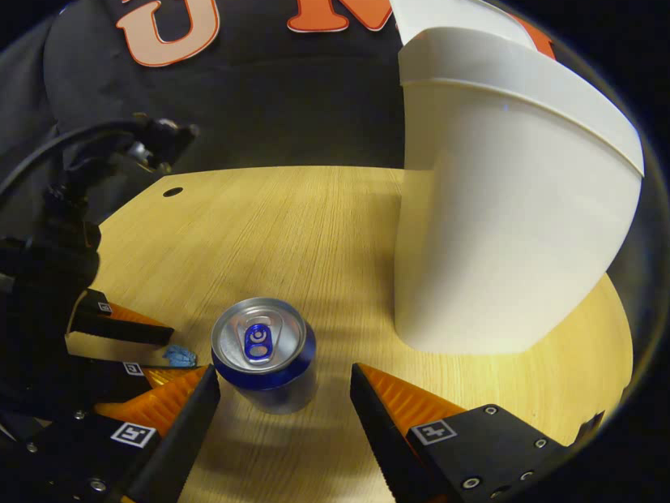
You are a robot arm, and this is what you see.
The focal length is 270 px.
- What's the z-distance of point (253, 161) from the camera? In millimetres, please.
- 572 millimetres
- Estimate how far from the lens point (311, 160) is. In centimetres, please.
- 56.5 centimetres
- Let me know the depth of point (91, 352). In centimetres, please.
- 18.1 centimetres
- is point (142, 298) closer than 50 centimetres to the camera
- yes
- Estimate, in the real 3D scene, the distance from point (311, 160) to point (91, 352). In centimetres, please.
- 58.9 centimetres
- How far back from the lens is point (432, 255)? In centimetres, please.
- 17.9 centimetres
